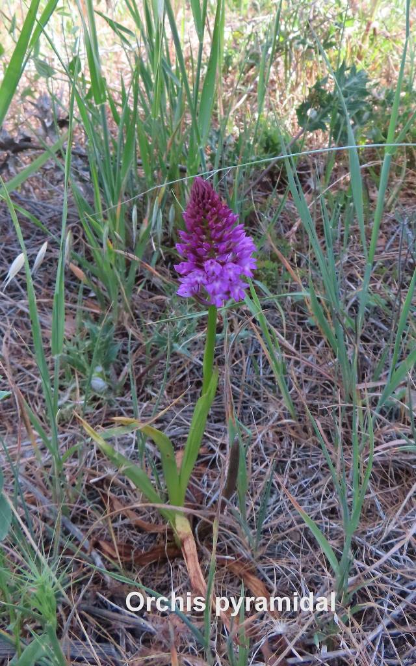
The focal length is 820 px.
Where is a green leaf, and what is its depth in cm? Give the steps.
Pixel: (129, 471)
Endpoints: (78, 416), (173, 523)
Size in the image = √((173 − 78)² + (523 − 416)²) = 143 px
Actual size ≈ 7.7 cm
Depth = focal length × actual size / size in the image = 820 × 7.7 / 143 = 44.2 cm
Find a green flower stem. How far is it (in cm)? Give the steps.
Pixel: (209, 348)
Endpoints: (203, 394), (214, 305)
Size in the image = √((214 − 203)² + (394 − 305)²) = 90 px
Actual size ≈ 4.8 cm
Depth = focal length × actual size / size in the image = 820 × 4.8 / 90 = 43.7 cm
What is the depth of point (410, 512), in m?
0.468
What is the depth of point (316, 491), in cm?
48.8
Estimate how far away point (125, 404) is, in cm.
54.2
